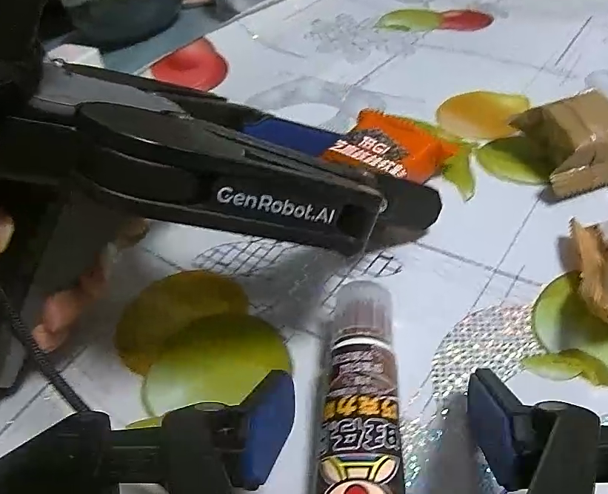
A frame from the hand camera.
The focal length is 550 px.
Guess how far the spot at (377, 395) is from the lens. [cm] Answer in JSON. -> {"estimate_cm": 14.1}
If I'm looking through this camera, how far away is the spot at (434, 94)? [cm] Answer in JSON. -> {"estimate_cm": 31.8}
How far do you reckon the spot at (377, 395) is from the spot at (601, 139)? [cm] Answer in JSON. -> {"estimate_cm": 16.4}
The spot at (201, 426): less than 20 cm from camera? Answer in JSON. -> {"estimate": true}
